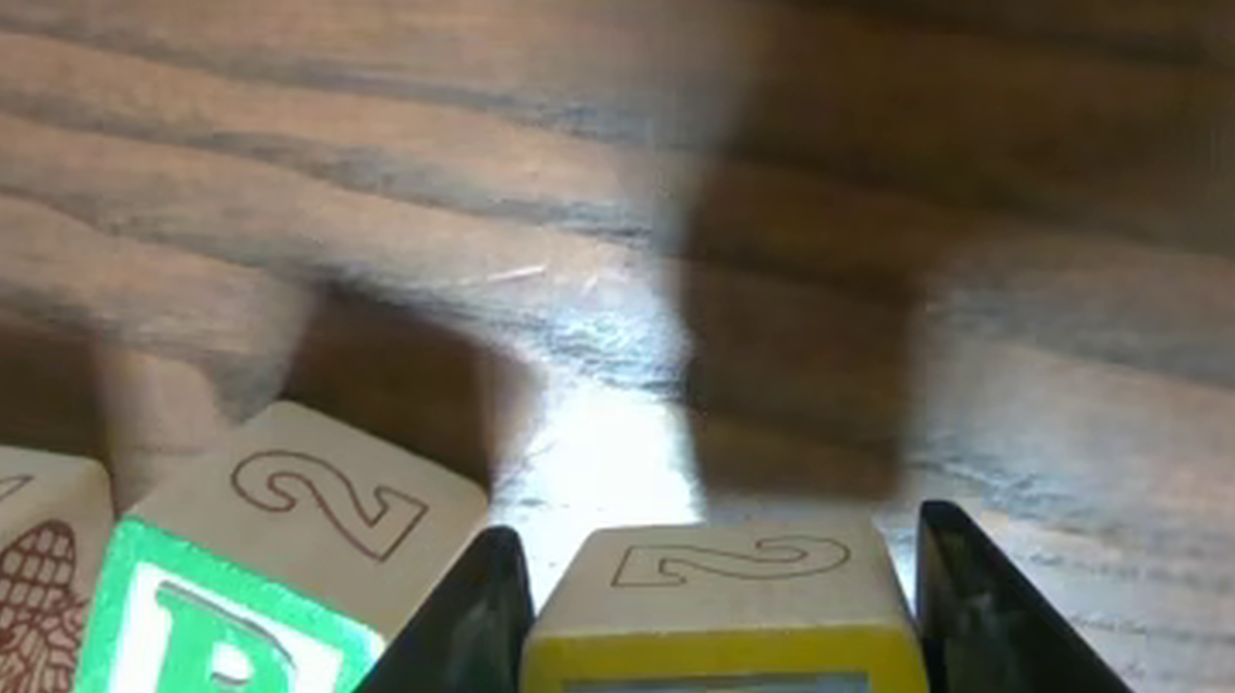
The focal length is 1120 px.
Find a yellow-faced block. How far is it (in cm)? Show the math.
Location: (725, 677)
Edges: (526, 675), (924, 675)
Apparent size = 924 - 526 = 398 px
Actual size: about 2.9 cm
Distance = focal length * actual size / apparent size = 1120 * 2.9 / 398 = 8.2 cm
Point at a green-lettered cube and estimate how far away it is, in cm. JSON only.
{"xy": [283, 554], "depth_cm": 11.2}
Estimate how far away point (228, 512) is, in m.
0.115
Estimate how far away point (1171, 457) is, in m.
0.120
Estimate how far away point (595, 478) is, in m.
0.132
